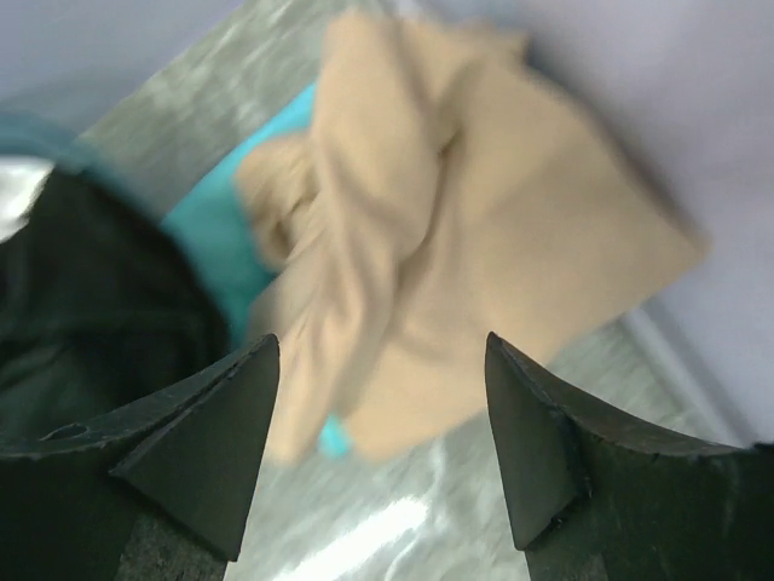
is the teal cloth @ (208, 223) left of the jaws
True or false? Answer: True
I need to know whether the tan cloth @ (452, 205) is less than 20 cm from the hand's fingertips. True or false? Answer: True
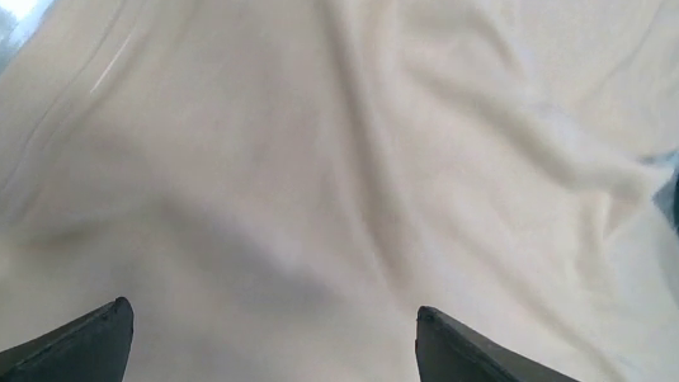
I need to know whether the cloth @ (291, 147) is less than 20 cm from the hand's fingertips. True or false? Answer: True
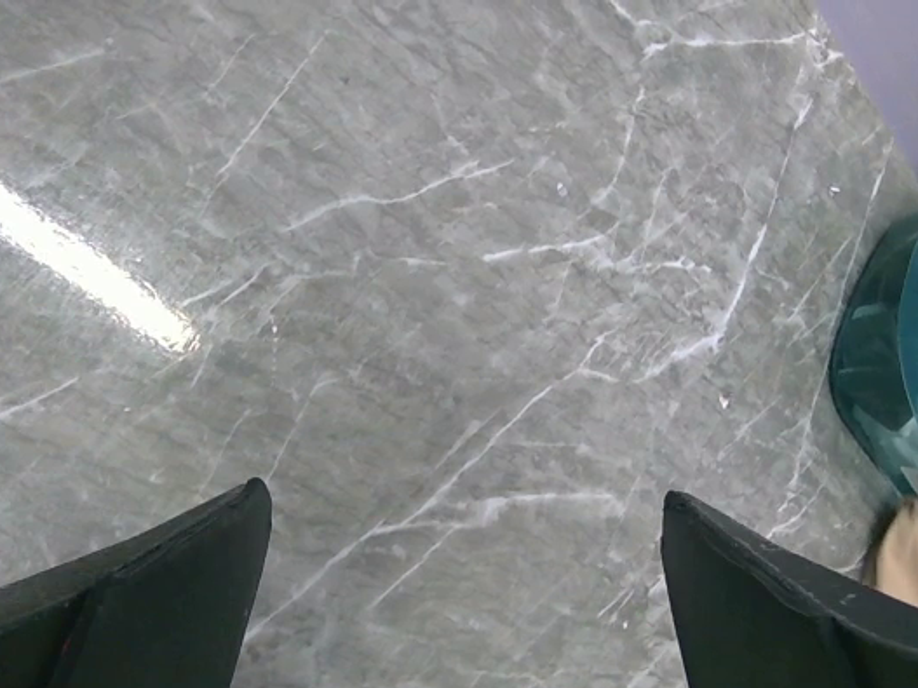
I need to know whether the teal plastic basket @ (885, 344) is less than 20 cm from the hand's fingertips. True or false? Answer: False
